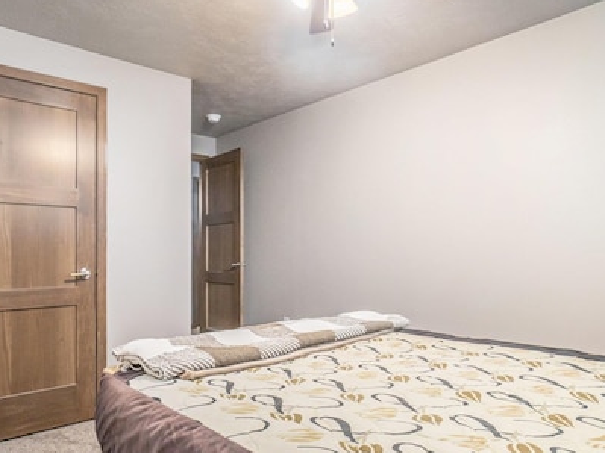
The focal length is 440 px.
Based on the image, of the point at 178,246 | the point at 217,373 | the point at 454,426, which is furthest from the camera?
the point at 178,246

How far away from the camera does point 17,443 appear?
100.0 inches

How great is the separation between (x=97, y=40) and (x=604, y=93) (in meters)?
3.06

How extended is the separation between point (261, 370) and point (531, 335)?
1909 millimetres

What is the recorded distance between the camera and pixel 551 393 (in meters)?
1.38

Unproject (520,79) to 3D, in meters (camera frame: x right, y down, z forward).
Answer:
(1.38, -0.93, 2.86)

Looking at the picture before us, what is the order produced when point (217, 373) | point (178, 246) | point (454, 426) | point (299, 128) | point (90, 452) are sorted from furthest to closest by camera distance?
point (299, 128) > point (178, 246) > point (90, 452) > point (217, 373) > point (454, 426)

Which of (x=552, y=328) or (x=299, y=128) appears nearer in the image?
(x=552, y=328)

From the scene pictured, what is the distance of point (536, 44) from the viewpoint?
2.79 meters

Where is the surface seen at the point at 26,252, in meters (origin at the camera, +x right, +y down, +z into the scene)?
(-1.73, 0.17, 2.74)

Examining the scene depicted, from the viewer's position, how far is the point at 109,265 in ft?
10.0

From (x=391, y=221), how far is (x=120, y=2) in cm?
235

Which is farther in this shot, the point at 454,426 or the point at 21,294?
the point at 21,294

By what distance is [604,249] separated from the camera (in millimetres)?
2475

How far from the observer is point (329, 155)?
4044 millimetres

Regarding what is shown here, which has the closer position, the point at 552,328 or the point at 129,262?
the point at 552,328

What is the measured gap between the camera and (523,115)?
9.27 ft

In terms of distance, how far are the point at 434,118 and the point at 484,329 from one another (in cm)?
154

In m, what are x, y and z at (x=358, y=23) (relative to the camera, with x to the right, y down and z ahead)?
(0.34, -1.23, 2.73)

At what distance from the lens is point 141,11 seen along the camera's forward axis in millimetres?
2550

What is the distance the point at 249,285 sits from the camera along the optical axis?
15.9 feet

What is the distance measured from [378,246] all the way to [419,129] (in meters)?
0.96

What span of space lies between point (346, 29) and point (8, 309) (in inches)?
106
